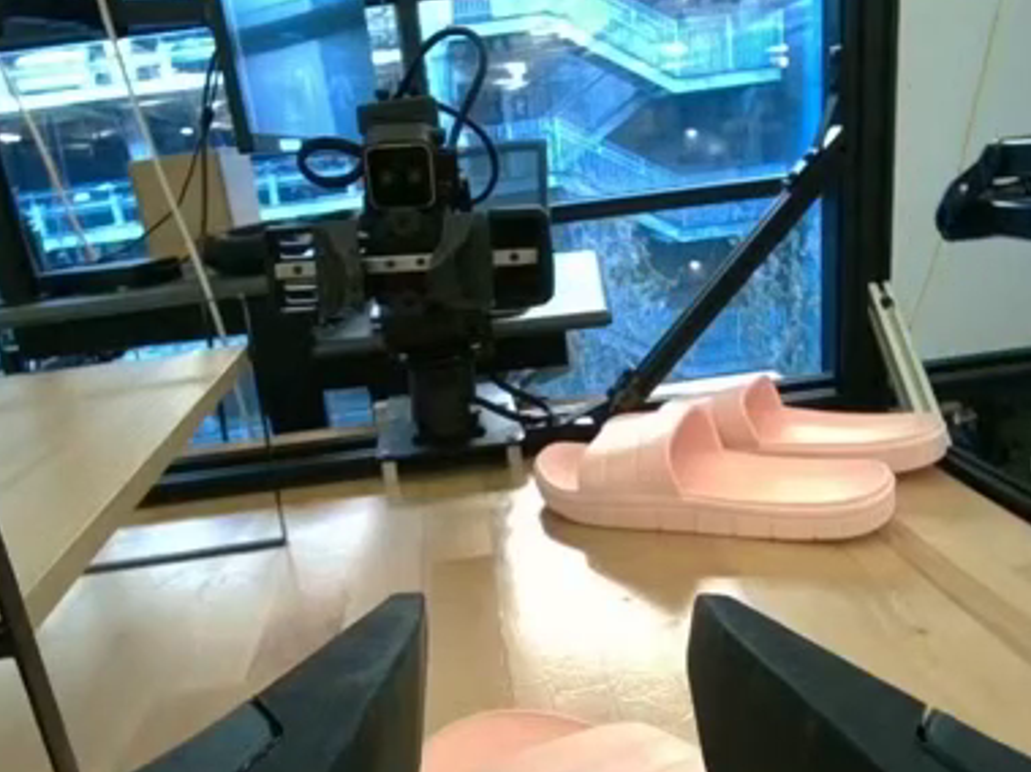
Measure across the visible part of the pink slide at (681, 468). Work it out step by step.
Actual size ≈ 24.6 cm
Edges: (537, 458), (893, 484)
Size in pixels = √((893 - 537)² + (484 - 458)²) = 357 px
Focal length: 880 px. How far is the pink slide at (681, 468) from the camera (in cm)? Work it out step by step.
Distance = focal length × actual size / size in pixels = 880 × 24.6 / 357 = 60.6 cm
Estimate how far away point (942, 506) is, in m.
0.580
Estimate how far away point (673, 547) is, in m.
0.568
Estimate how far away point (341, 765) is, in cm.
6.5
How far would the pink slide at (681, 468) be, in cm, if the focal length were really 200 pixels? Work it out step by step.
Distance = focal length × actual size / size in pixels = 200 × 24.6 / 357 = 13.8 cm
